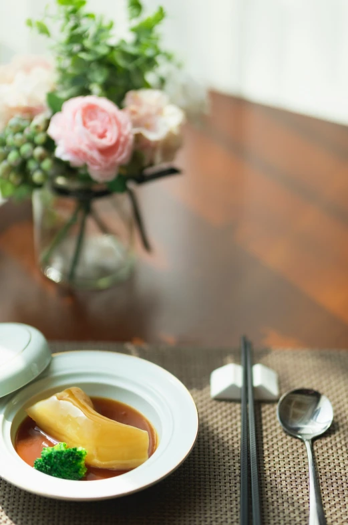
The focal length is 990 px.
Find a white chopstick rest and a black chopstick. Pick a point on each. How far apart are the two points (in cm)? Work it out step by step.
White chopstick rest: at (234, 382), depth ≈ 82.6 cm
Black chopstick: at (244, 437), depth ≈ 76.9 cm
Offset across the image ≈ 3.6 cm
Depth offset = 82.6 - 76.9 = 5.7 cm
Straight-line distance = √(offset across the image² + depth offset²) = √(3.6² + 5.7²) = 6.7 cm
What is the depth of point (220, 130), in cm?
131.8
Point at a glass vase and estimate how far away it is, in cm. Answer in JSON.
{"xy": [83, 235], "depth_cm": 99.1}
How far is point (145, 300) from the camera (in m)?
0.983
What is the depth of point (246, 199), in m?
1.162
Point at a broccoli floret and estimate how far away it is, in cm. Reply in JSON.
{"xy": [62, 461], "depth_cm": 71.0}
